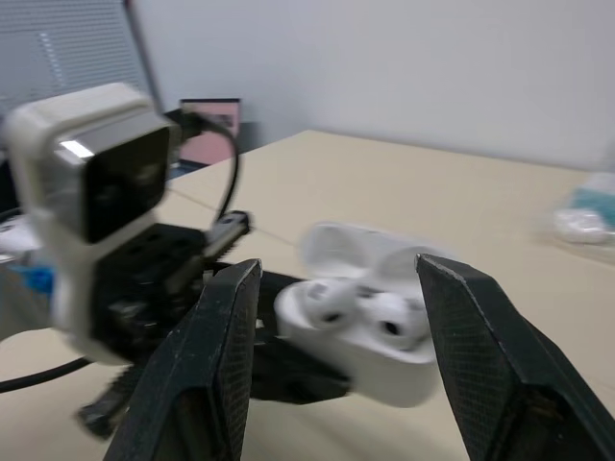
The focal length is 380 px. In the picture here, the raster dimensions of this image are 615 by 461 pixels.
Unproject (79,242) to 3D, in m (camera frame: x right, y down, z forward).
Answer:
(-0.081, 0.003, 0.131)

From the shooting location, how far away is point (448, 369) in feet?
0.269

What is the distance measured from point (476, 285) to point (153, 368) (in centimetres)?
6.2

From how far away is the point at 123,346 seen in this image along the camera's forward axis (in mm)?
145

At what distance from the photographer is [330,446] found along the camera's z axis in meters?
0.226

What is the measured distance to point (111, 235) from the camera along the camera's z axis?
0.140m

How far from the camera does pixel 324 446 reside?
0.227m

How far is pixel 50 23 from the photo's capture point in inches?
41.16

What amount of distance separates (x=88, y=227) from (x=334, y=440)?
18.8cm

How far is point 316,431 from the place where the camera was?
236 mm

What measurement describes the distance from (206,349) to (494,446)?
0.053m

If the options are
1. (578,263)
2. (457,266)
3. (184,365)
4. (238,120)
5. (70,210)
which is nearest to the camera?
(184,365)

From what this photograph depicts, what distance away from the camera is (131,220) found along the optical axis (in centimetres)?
14.7

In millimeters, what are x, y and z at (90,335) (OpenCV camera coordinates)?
(-85, 40, 145)

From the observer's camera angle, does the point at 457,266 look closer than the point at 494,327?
No

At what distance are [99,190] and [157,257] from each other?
0.034 m

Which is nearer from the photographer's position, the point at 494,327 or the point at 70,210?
the point at 494,327

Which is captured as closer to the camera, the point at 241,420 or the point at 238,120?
the point at 241,420

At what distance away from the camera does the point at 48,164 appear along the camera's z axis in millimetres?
112

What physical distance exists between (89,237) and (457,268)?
11.9 centimetres

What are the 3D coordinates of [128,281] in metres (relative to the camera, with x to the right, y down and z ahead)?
(-0.065, 0.018, 0.135)

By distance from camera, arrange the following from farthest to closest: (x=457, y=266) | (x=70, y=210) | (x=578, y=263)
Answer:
(x=578, y=263) > (x=70, y=210) > (x=457, y=266)

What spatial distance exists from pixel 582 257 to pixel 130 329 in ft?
1.317
